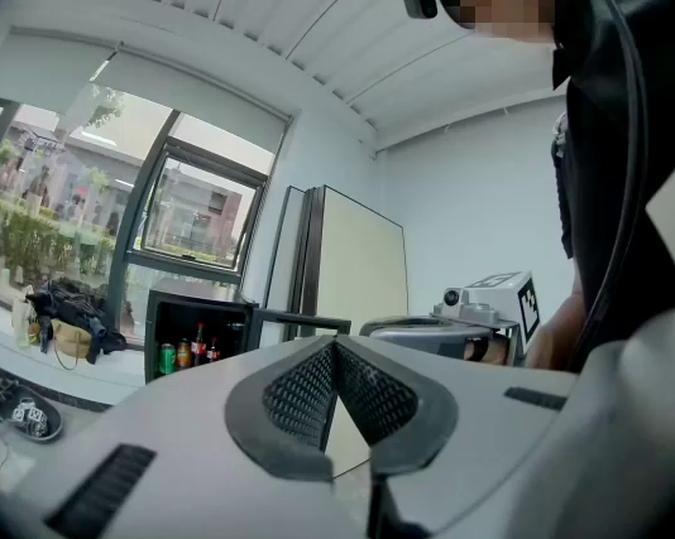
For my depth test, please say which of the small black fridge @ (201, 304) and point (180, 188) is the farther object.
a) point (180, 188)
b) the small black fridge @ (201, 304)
a

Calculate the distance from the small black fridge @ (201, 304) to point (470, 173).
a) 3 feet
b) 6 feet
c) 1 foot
b

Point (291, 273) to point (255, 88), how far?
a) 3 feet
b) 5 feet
b

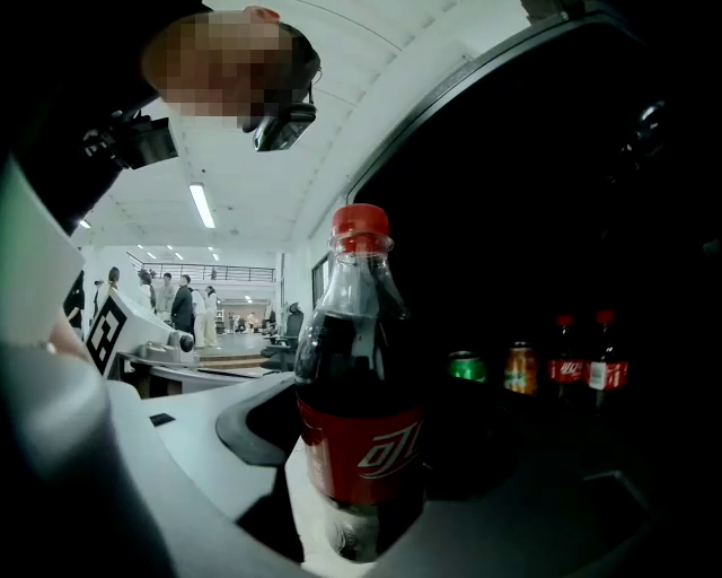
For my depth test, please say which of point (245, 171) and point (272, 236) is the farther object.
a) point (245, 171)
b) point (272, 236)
b

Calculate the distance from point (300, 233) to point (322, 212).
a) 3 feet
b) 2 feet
a

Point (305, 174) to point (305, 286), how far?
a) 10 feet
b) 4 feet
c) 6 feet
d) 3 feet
c

